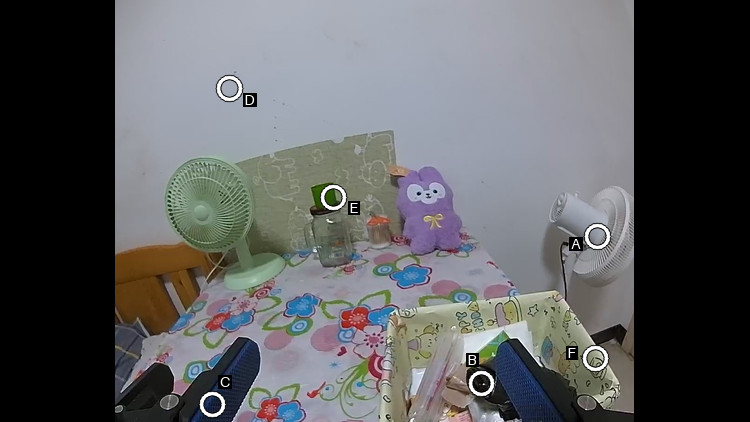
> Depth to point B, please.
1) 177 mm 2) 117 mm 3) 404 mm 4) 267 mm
1
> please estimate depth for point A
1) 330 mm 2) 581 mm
2
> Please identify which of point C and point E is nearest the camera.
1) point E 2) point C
2
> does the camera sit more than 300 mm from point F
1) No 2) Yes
1
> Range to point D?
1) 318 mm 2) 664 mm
2
